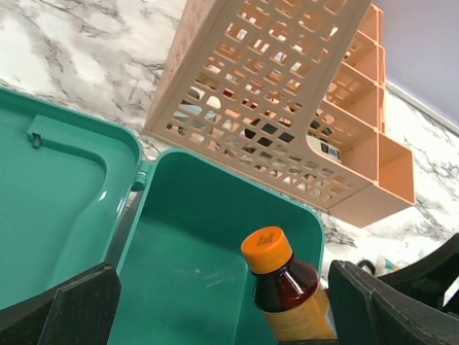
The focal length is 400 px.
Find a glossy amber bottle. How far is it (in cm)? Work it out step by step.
Position in the image: (290, 296)
Edges: (261, 228), (307, 339)
Size in the image = √((307 − 261)² + (339 − 228)²) = 120 px
Real size ≈ 7.5 cm
Depth = focal length × real size / size in the image = 400 × 7.5 / 120 = 25.0 cm
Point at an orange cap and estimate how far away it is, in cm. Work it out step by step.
Position in the image: (267, 250)
Edges: (247, 260), (286, 240)
Size in the image = √((286 − 247)² + (260 − 240)²) = 44 px
Real size ≈ 2.7 cm
Depth = focal length × real size / size in the image = 400 × 2.7 / 44 = 24.5 cm
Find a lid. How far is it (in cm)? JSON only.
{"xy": [20, 213], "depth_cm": 28.6}
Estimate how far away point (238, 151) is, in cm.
44.7
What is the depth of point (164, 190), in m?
0.355
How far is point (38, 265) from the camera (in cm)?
27.9
